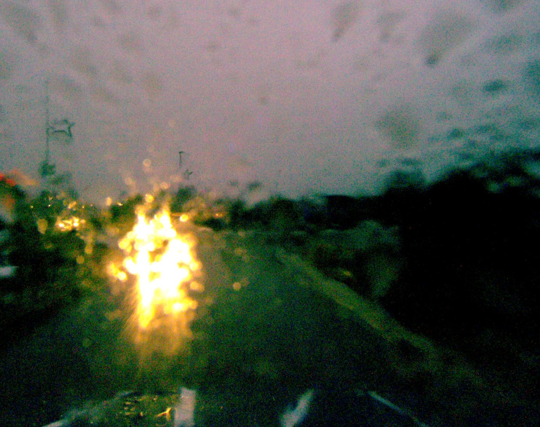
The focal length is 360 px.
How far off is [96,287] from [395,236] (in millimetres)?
5683

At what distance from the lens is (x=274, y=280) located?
837 cm

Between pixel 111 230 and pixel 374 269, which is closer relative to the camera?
pixel 374 269

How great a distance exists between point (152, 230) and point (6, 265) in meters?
6.63

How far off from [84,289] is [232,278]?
3.39 metres

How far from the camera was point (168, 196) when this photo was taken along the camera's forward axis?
53061 millimetres

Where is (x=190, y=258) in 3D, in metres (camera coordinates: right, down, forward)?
(-2.71, 1.53, 11.73)

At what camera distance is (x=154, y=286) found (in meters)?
7.44

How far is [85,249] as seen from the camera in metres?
13.0

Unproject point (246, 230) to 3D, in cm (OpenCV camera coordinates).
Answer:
(-158, 105, 2175)

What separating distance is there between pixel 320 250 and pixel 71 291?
587 centimetres

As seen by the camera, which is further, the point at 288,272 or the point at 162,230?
the point at 162,230

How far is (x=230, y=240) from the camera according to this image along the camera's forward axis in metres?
21.9

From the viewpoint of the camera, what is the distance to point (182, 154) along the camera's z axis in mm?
39979

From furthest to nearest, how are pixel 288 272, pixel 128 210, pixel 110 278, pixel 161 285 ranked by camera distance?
pixel 128 210, pixel 288 272, pixel 110 278, pixel 161 285

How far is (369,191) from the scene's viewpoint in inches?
1619

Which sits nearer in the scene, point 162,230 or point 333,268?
point 333,268

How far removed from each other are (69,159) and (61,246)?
4.92 metres

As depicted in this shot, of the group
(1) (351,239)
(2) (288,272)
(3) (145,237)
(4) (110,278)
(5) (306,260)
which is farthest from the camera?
(1) (351,239)

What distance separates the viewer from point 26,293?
20.1ft

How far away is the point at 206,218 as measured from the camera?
25.5 metres

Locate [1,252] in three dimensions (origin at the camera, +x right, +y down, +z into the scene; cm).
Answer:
(-1034, 154, 1197)

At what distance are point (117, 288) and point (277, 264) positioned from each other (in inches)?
192
